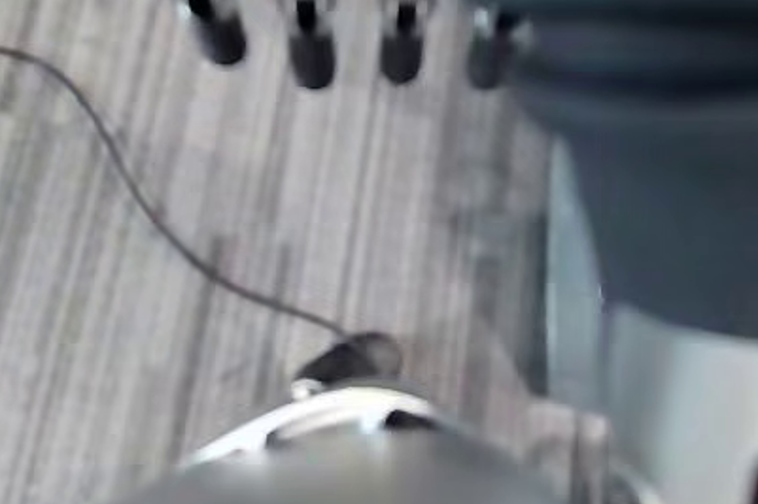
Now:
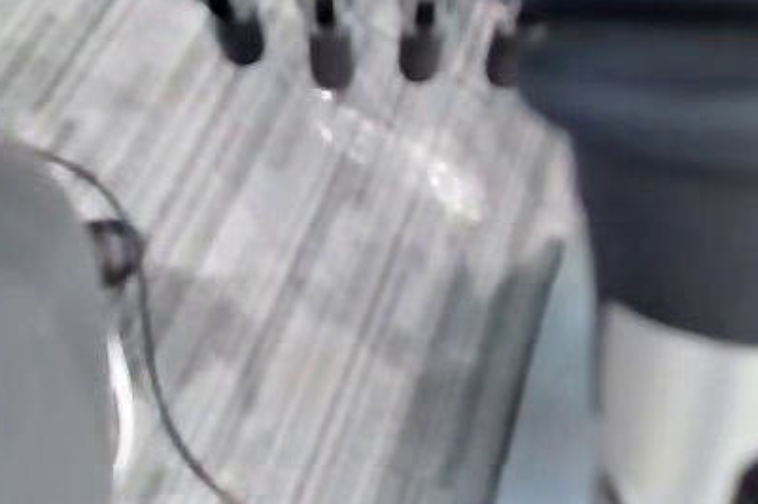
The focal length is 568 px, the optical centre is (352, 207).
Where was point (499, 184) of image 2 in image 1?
out of view
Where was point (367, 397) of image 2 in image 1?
[395, 141]
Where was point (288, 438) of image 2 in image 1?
[326, 190]
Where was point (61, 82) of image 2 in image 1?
out of view
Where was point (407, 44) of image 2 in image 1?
on the gripper
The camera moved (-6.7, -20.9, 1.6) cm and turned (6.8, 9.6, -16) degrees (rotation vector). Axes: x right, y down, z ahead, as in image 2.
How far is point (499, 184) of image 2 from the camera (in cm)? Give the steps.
Same point in image 1: out of view, so can't triangulate
Estimated depth: about 76.9 cm
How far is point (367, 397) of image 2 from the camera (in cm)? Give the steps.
Same point in image 1: (395, 141)
Lens distortion: small
With the camera's turn undone = (395, 141) rotated by (-6.8, -9.6, 16) degrees = (308, 209)
Parallax in y = 209 - 397 = -188 px
Pixels from centre = 209 - 207 = 2 px
Depth = (focal length * move down - pixels from centre * move ahead) / parallax = (568 * (-20.9) - 2 * 1.6) / (-188) = (-11871.2 - 3.2) / (-188) = -11874.4 / (-188) = 63.2 cm
